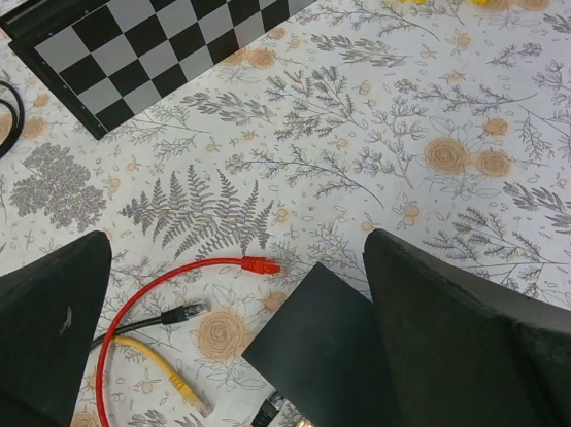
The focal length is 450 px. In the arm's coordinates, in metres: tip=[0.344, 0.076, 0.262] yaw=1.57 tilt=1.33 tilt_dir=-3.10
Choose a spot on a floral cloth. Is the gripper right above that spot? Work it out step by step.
Floral cloth: at (445, 120)
Spot straight below the gripper: (296, 333)
Gap right in the picture ≈ 0.155 m
Gap up in the picture ≈ 0.195 m
Picture right, in the arm's axes = (cos(yaw), sin(yaw)) = (cos(1.57), sin(1.57)) = (0.001, 1.000)
Picture up, in the arm's axes = (-sin(yaw), cos(yaw)) = (-1.000, 0.001)
Move = gap right × picture right + gap up × picture up = 0.155 × (0.001, 1.000) + 0.195 × (-1.000, 0.001) = (-0.195, 0.155) m
Goal = tip + move = (0.344, 0.076) + (-0.195, 0.155) = (0.149, 0.231) m
Length of the move = √((-0.195)² + 0.155²) = 0.249 m
Lined up (within 0.02 m)? 0.249 ≥ 0.02, so no
